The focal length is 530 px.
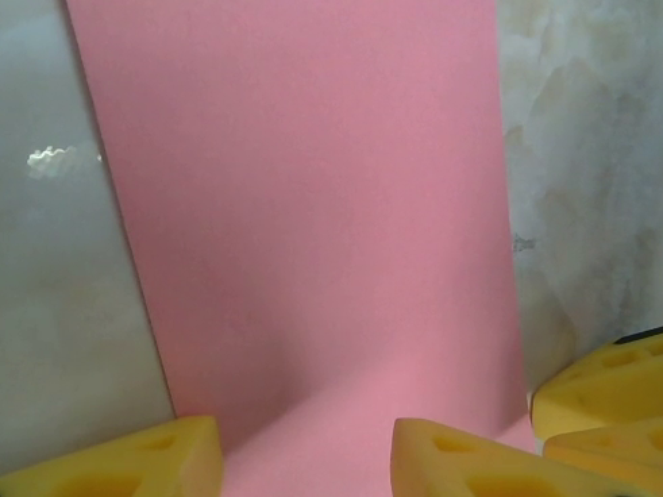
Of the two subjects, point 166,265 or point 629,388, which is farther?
point 629,388

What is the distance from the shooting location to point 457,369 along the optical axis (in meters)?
0.136

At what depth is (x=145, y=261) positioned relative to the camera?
8.1 cm

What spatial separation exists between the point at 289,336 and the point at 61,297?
0.042 m

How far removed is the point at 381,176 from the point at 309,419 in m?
0.052

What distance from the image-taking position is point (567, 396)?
0.153 metres

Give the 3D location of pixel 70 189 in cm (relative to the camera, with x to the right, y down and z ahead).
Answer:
(-3.7, -0.8, 7.3)

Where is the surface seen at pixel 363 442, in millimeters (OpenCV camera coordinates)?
(7, 43, 119)

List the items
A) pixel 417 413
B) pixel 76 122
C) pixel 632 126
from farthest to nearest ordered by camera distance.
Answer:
pixel 632 126
pixel 417 413
pixel 76 122

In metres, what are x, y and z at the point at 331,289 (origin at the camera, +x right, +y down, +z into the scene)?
(0.000, 0.008, 0.106)

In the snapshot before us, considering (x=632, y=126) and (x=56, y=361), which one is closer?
(x=56, y=361)

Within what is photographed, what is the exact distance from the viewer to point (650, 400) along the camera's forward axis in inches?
5.66

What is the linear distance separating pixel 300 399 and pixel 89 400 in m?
0.041

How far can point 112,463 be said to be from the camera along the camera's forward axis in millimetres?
70

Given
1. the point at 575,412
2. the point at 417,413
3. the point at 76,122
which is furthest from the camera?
the point at 575,412

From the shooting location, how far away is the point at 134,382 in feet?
0.272

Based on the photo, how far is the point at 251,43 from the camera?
0.286 ft

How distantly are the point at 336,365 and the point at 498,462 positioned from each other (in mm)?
43

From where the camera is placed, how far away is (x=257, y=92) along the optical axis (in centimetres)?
8.9

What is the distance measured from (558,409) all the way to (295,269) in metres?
0.098

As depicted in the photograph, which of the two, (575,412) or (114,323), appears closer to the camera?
(114,323)

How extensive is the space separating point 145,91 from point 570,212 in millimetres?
129

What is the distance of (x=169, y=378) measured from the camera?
3.40 inches
